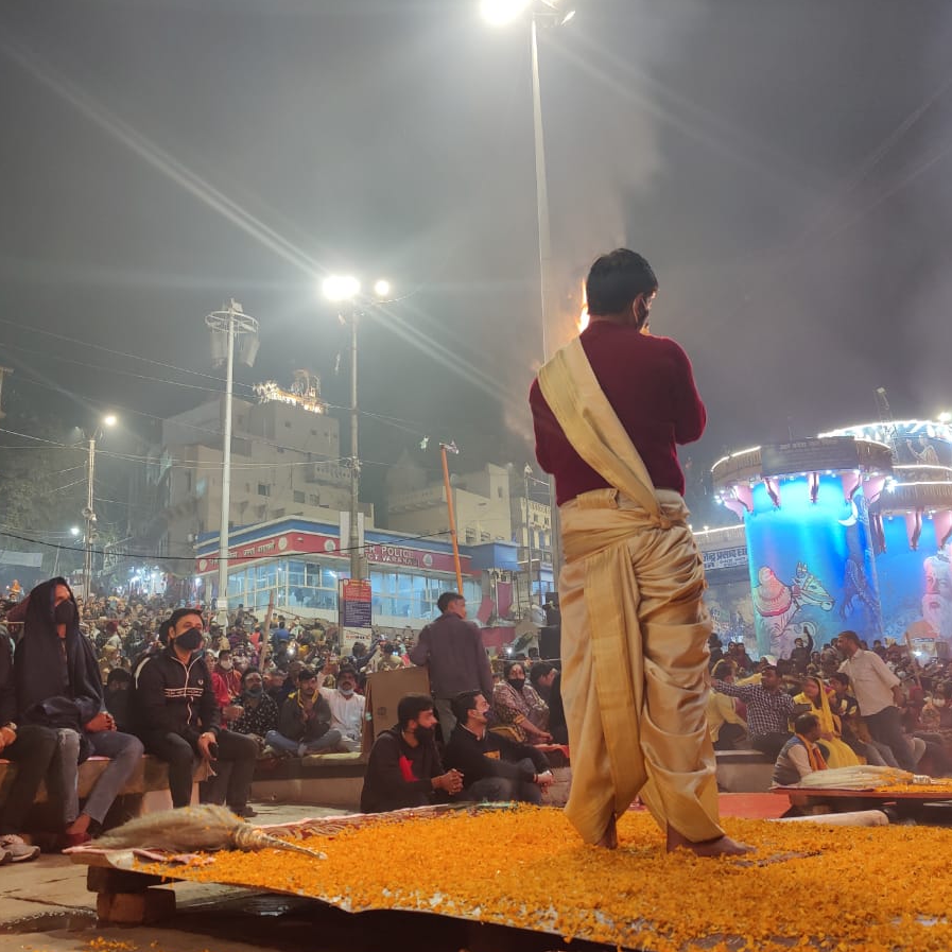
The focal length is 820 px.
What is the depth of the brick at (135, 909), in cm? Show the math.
Edges: (96, 912), (176, 903)
Physical size ≈ 31.5 cm
Apparent size = √((176 − 96)² + (912 − 903)²) = 81 px
Depth = focal length × physical size / apparent size = 820 × 31.5 / 81 = 318.9 cm
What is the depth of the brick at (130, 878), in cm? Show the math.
Edges: (86, 875), (164, 883)
Physical size ≈ 30.6 cm
Apparent size = √((164 − 86)² + (883 − 875)²) = 78 px
Depth = focal length × physical size / apparent size = 820 × 30.6 / 78 = 321.7 cm
